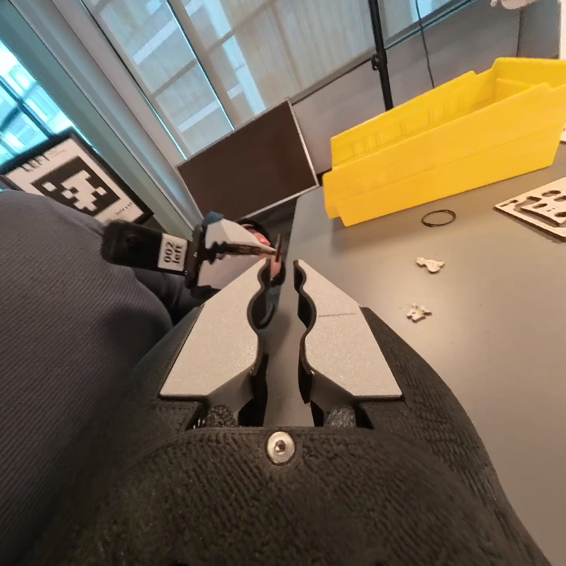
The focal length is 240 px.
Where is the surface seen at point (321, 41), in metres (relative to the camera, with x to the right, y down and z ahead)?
(0.332, -2.084, 2.051)

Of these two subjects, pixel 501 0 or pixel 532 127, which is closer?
pixel 532 127

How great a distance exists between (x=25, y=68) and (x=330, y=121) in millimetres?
2850

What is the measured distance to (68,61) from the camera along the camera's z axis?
217.3cm

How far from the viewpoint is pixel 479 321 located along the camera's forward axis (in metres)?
0.207

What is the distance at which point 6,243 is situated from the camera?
22.8 centimetres

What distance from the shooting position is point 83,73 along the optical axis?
224.1cm

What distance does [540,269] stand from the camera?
216 mm

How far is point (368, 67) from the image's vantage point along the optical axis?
2.091 metres

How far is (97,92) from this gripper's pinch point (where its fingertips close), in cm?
337.9

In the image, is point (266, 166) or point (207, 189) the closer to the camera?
point (266, 166)

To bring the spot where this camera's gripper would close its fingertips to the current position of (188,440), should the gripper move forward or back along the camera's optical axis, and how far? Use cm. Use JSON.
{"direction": "back", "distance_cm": 10.2}

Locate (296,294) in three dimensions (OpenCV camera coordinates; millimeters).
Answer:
(20, 16, 349)

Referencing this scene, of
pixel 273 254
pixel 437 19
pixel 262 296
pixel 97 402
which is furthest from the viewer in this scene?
pixel 437 19

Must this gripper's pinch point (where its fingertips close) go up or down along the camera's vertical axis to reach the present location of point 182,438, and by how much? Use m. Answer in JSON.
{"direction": "down", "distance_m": 0.047}

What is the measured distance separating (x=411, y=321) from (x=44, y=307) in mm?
350

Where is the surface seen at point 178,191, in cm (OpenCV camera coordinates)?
(-130.0, -113.8, 296.2)

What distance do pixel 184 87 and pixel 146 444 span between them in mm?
3273

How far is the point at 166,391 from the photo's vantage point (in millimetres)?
65

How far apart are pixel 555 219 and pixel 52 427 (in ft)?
1.636

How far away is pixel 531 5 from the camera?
1.662 meters

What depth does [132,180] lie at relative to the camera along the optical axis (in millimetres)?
2704

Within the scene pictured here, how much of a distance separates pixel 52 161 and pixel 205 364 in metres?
0.958

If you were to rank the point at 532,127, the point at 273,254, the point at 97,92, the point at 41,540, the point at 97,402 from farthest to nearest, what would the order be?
1. the point at 97,92
2. the point at 532,127
3. the point at 97,402
4. the point at 273,254
5. the point at 41,540

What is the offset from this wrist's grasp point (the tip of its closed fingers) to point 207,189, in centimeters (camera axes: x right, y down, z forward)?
(-89.9, -109.6, 266.1)

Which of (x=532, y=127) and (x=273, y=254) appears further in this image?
(x=532, y=127)

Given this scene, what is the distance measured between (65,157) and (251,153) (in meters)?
2.113
